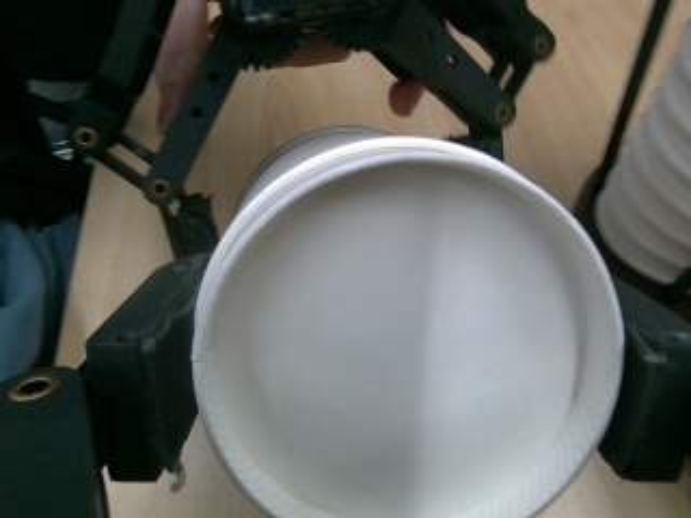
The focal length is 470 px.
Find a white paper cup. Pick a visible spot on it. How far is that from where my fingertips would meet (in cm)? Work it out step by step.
Where the fingertips would meet: pixel (373, 286), depth ≈ 11.2 cm
White paper cup: pixel (409, 339), depth ≈ 7.4 cm
Forward = object depth - fingertip depth = 7.4 - 11.2 = -3.8 cm
Right of the fingertips ≈ 0.3 cm
Down from the fingertips ≈ 0.6 cm
Total distance = √(forward² + right² + down²) = √((-3.8)² + 0.3² + 0.6²) = 3.9 cm
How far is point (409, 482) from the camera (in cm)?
7.7
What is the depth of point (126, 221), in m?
0.283
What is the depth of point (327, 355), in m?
0.075
